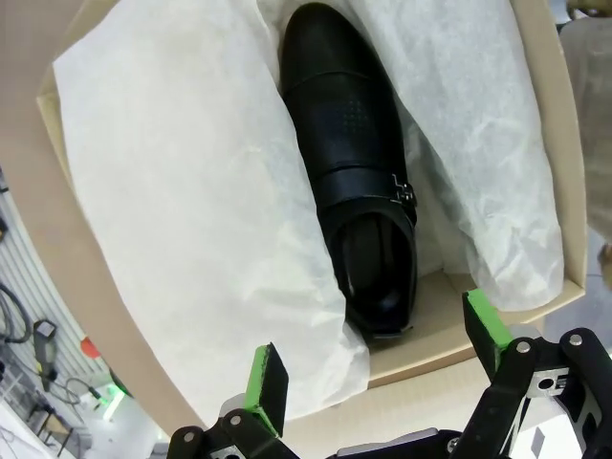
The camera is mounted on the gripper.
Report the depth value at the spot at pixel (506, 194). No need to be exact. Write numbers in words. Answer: twenty-two centimetres
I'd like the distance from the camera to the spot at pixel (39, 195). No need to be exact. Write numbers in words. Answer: thirty-four centimetres
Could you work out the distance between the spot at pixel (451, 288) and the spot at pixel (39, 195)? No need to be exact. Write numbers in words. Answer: forty-eight centimetres
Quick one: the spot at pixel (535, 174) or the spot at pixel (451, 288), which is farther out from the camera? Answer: the spot at pixel (451, 288)
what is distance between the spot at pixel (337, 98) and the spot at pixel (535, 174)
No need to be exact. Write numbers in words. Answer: fifteen centimetres
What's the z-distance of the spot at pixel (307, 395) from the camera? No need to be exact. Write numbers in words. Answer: twenty-four centimetres
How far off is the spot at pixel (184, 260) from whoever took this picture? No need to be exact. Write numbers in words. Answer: twenty-two centimetres
